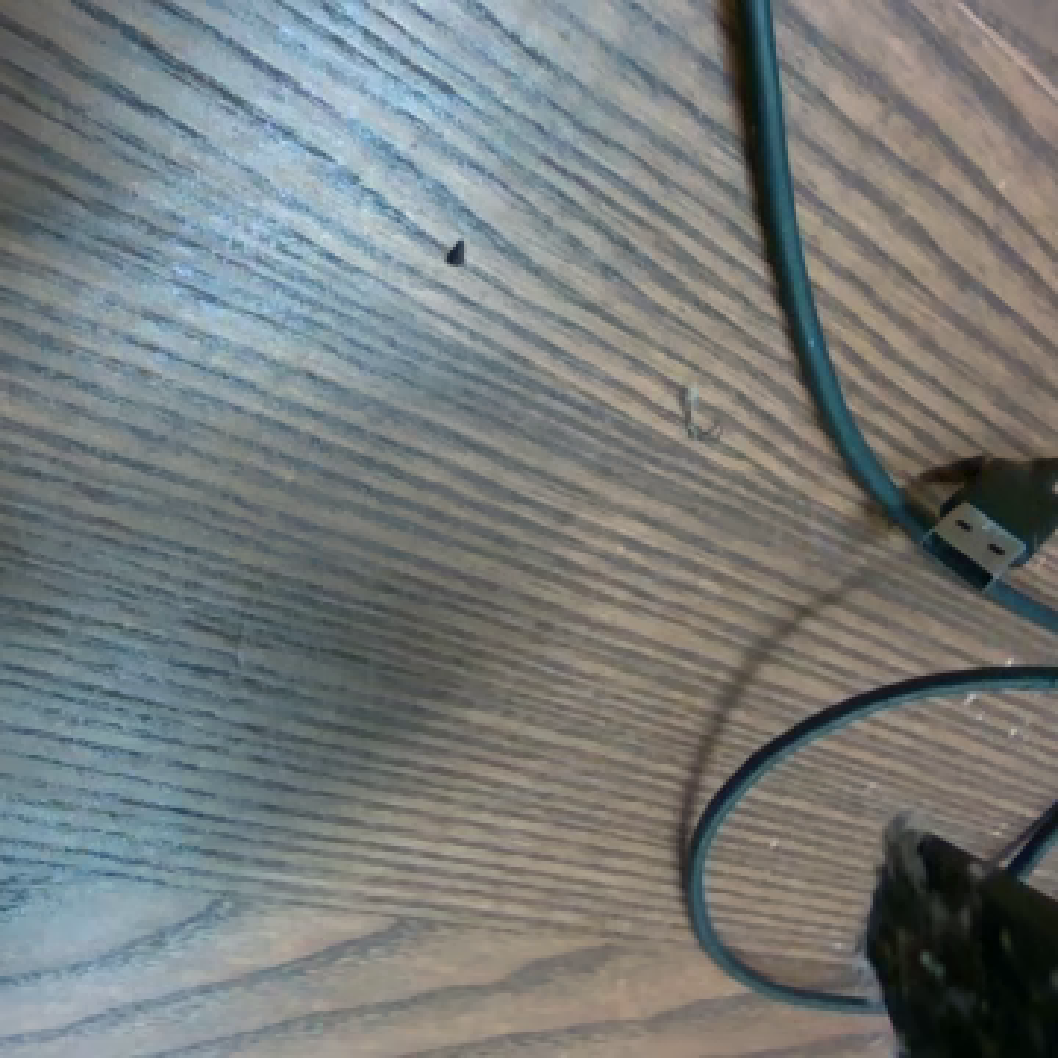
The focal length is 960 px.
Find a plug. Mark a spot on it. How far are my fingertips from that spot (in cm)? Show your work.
Where the fingertips would meet: at (410, 868), depth ≈ 9.5 cm
Plug: at (1000, 515), depth ≈ 15.9 cm
Forward = object depth - fingertip depth = 15.9 - 9.5 = 6.4 cm
Right of the fingertips ≈ 9.8 cm
Down from the fingertips ≈ -3.6 cm
Total distance = √(forward² + right² + down²) = √(6.4² + 9.8² + (-3.6)²) = 12.2 cm
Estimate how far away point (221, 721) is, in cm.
13.5
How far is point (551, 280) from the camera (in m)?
0.128
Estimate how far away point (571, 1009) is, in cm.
18.6
